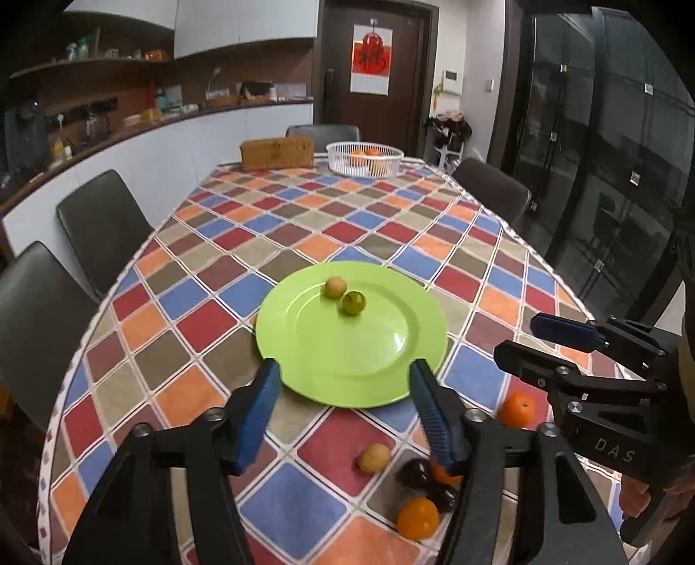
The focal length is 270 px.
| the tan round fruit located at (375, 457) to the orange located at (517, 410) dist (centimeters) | 15 |
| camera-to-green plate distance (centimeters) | 28 |
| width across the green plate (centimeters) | 21 |
